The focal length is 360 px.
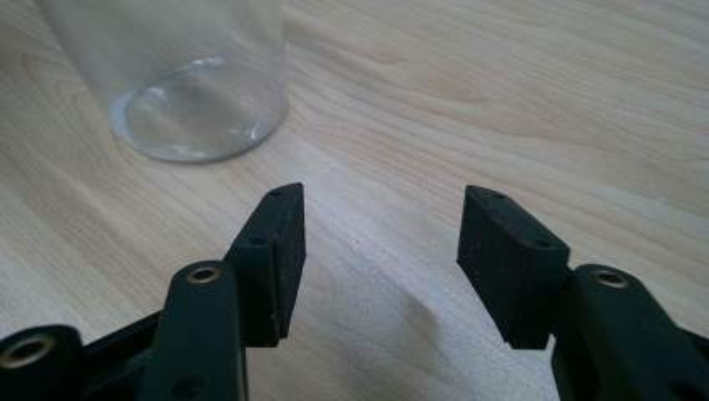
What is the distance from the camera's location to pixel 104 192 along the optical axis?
13.9 cm

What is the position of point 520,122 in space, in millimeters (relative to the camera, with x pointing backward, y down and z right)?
(-180, -38, 83)

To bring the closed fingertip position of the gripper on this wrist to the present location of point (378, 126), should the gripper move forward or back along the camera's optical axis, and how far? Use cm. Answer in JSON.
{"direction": "forward", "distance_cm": 5.9}

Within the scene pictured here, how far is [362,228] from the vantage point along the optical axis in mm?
138

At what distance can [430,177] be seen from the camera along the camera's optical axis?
0.154 m

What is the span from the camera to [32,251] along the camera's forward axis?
0.123 m

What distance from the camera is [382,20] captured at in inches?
8.95

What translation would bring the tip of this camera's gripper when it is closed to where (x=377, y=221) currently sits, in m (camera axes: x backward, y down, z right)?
(-0.027, 0.002, 0.000)

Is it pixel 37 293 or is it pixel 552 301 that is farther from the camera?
pixel 37 293

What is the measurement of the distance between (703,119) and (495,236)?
19.2 centimetres

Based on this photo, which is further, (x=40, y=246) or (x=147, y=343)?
(x=40, y=246)

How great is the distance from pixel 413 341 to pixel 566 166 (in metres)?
0.110

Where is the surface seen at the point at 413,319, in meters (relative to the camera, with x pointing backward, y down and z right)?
(-0.118, 0.039, 0.020)

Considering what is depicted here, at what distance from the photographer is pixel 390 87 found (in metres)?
0.188

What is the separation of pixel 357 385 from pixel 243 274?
58 millimetres

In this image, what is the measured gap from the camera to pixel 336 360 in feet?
0.359

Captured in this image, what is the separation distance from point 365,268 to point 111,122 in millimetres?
124

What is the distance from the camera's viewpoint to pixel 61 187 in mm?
139

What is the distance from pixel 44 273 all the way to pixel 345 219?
10.2cm

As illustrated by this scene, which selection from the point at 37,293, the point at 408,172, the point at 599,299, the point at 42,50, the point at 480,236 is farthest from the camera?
the point at 42,50

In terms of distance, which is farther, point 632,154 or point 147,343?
point 632,154

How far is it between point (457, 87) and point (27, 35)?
23.1 centimetres

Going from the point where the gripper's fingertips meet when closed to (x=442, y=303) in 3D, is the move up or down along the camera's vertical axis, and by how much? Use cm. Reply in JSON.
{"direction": "down", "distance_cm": 2.8}

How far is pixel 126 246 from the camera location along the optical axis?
12.7 centimetres

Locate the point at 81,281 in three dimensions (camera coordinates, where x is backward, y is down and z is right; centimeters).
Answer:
(-11.8, 2.7, -8.9)

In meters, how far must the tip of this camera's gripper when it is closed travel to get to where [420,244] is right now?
0.030

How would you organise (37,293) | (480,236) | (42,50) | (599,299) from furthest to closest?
(42,50)
(37,293)
(480,236)
(599,299)
